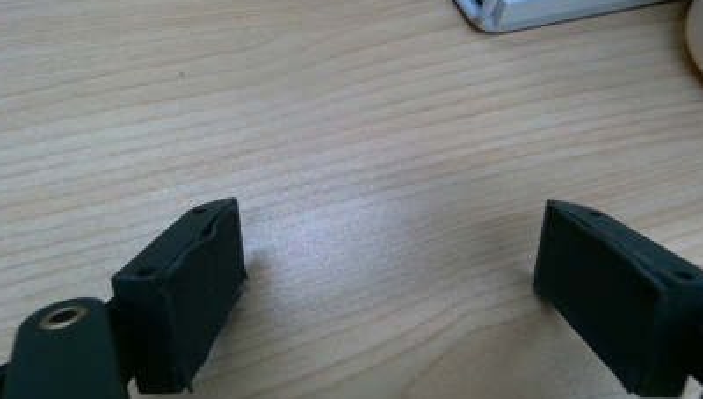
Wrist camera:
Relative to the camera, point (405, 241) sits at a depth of 0.109 metres.
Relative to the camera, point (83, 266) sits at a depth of 0.104 metres.
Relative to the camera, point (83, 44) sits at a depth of 0.145 metres.
